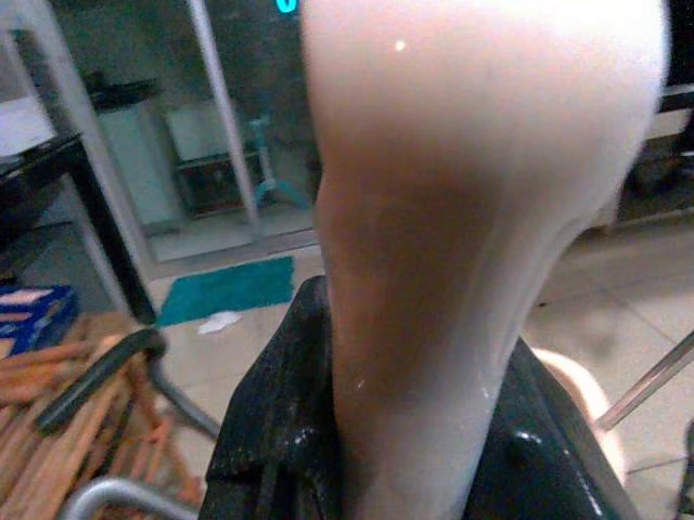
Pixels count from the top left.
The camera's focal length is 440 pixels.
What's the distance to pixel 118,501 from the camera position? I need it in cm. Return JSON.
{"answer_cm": 58.1}

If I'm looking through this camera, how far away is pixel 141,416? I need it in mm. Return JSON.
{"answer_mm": 773}

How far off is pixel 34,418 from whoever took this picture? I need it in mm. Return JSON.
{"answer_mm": 579}

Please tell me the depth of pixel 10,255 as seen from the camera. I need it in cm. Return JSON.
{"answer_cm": 108.2}

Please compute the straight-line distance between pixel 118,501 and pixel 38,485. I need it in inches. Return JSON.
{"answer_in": 4.6}

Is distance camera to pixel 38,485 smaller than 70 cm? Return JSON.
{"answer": true}

